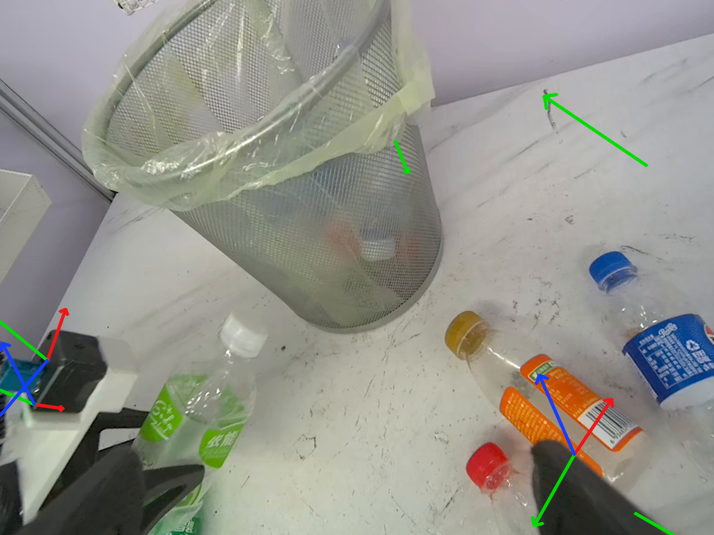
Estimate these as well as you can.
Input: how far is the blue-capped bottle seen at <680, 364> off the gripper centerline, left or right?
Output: 0.24 m to the right
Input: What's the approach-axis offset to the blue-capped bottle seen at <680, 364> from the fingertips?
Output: approx. 0.15 m
